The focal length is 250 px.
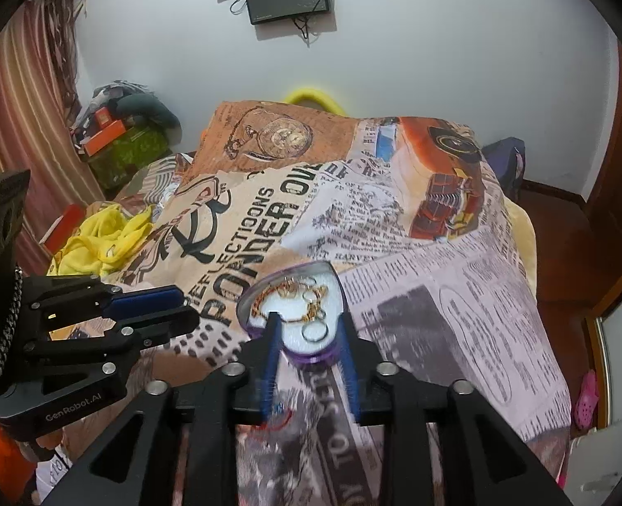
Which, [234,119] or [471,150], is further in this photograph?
[234,119]

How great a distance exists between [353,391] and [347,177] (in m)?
0.362

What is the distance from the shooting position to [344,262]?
0.279 metres

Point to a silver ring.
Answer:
(314, 332)

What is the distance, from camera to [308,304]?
0.223 meters

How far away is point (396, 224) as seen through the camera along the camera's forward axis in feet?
1.033

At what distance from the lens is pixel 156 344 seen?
11.5cm

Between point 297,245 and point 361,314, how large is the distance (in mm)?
107

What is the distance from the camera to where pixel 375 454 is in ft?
0.438

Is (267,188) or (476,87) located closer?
(267,188)

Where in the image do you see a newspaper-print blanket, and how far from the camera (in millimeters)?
(396, 217), 314 millimeters

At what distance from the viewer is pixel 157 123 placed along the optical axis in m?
1.295

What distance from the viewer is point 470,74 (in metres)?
0.861

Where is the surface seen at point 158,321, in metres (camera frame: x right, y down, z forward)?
(-0.087, 0.039, 0.123)

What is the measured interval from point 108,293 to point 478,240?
1.280ft

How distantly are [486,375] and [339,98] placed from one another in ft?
4.467

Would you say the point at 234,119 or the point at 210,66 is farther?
the point at 210,66

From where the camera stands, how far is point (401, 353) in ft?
0.628

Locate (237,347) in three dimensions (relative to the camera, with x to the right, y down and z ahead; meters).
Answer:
(-0.070, 0.089, 0.223)
